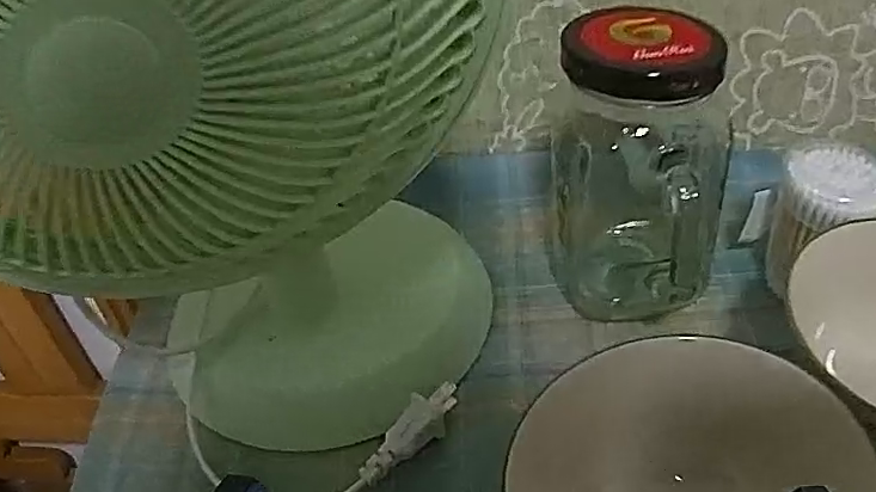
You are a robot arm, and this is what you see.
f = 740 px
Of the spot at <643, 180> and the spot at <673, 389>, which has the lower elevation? spot at <673, 389>
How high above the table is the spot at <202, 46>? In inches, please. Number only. 8.2
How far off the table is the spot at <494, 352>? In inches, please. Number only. 0.0
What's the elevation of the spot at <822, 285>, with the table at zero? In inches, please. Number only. 2.2
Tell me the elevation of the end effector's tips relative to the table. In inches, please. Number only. 6.1
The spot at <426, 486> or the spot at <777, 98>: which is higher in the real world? spot at <777, 98>
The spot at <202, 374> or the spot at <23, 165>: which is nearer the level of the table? spot at <202, 374>
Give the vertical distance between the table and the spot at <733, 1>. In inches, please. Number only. 4.4
